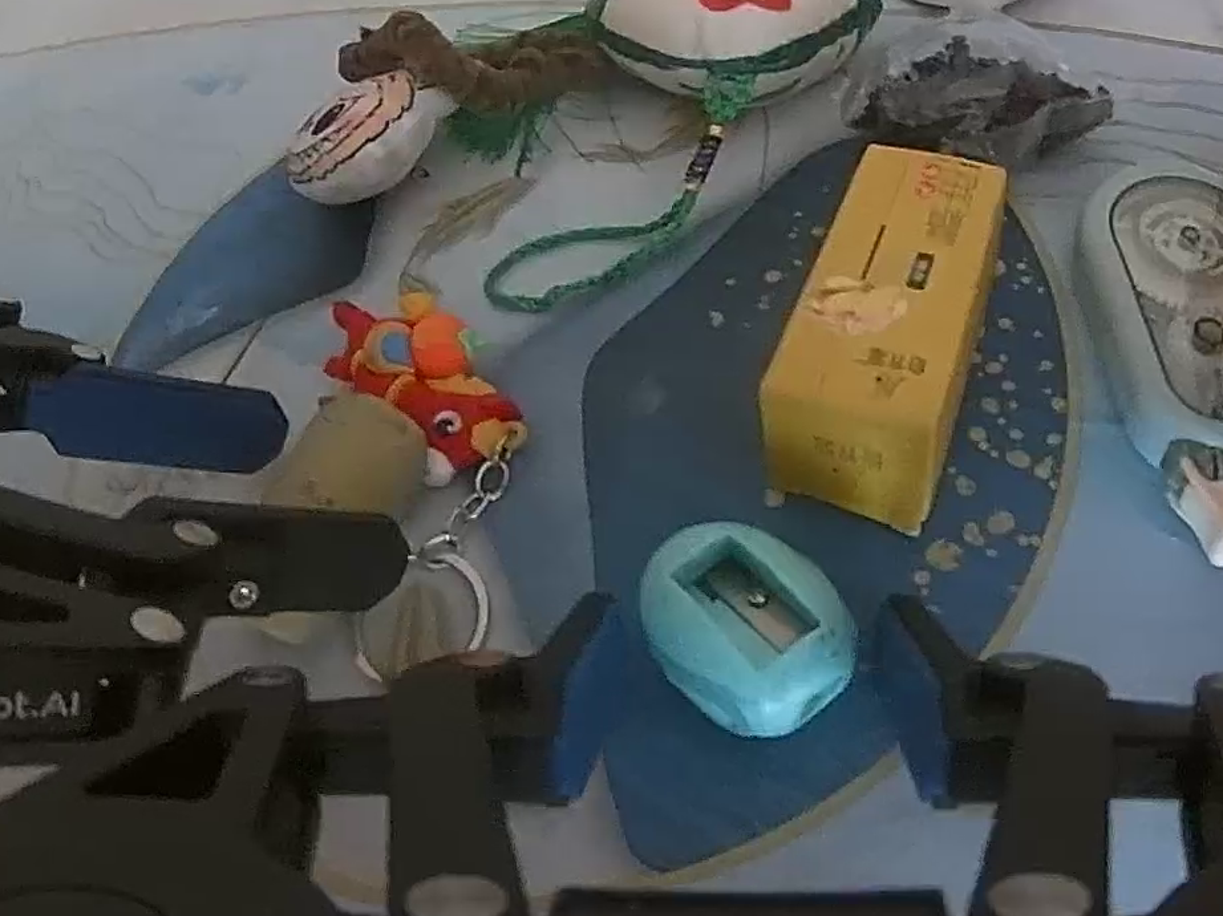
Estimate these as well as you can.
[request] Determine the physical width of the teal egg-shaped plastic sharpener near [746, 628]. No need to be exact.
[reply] 0.04 meters
